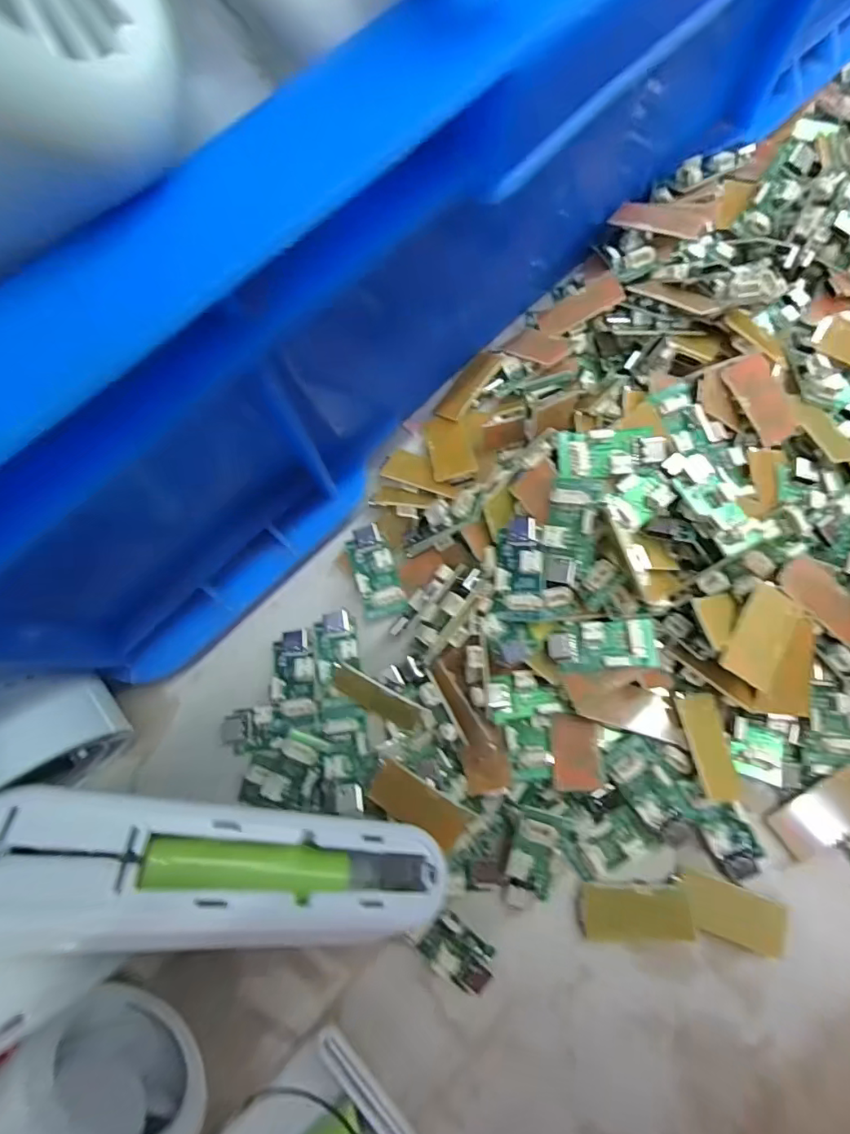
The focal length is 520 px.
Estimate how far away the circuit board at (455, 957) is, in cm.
15.3
